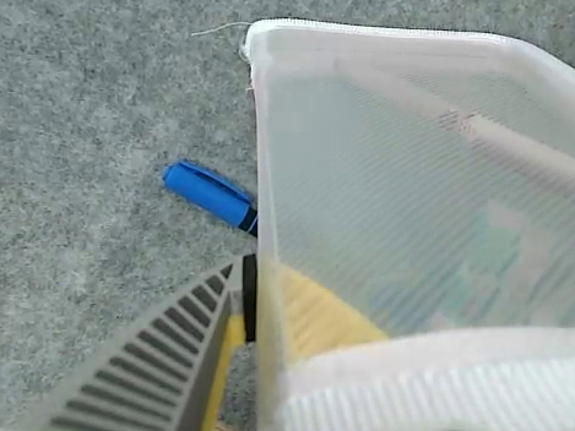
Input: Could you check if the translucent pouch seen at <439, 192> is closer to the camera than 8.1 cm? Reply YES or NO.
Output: NO
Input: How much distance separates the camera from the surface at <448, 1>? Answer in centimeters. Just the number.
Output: 23
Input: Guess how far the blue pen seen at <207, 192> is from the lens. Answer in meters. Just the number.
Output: 0.23
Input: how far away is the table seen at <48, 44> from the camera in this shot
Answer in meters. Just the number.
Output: 0.23
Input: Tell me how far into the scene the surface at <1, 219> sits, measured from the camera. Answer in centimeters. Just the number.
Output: 23
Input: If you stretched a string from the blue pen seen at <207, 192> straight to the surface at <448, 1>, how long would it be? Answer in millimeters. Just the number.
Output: 128
